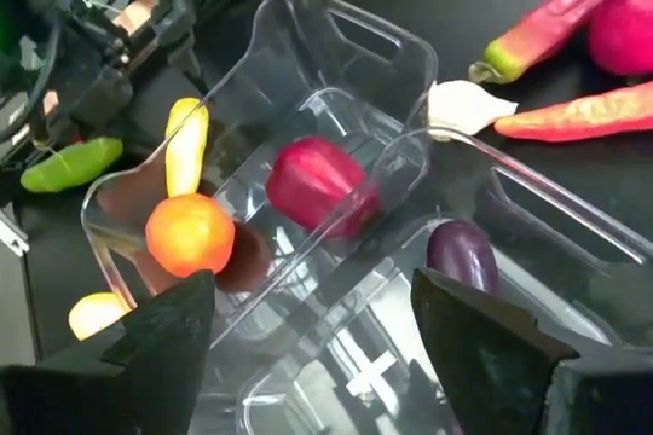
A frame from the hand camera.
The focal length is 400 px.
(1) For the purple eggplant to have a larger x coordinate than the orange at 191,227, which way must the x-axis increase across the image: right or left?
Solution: right
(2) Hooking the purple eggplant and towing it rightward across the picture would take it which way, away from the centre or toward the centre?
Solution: away from the centre
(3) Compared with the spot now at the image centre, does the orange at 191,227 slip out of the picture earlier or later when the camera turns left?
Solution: later
